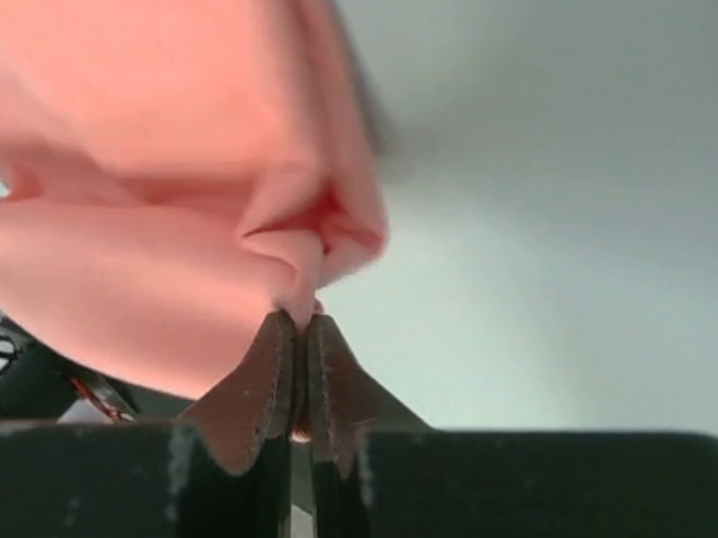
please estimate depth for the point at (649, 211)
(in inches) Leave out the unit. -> 5.8
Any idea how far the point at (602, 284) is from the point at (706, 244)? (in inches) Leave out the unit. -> 1.1
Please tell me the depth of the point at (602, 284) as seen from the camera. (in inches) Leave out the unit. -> 6.7
